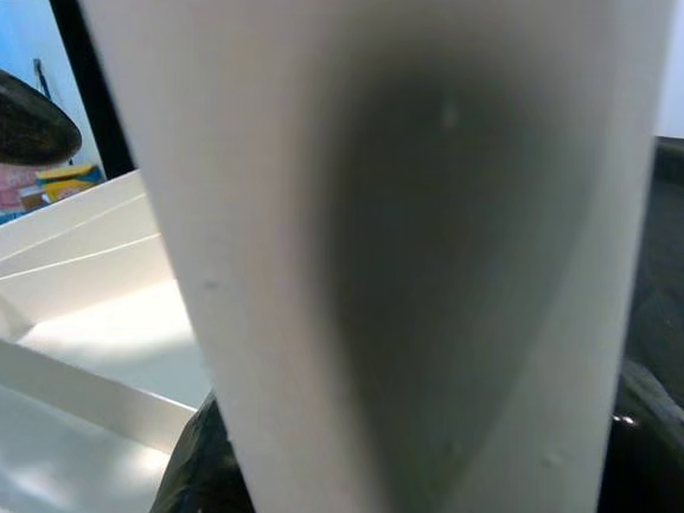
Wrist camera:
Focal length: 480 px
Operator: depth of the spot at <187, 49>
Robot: About 4.3 centimetres
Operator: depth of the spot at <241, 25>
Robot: About 4.1 centimetres
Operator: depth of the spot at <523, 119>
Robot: About 4.2 centimetres
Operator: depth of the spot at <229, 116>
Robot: About 4.5 centimetres
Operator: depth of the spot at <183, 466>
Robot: About 6.1 centimetres
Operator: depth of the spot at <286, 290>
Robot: About 4.9 centimetres
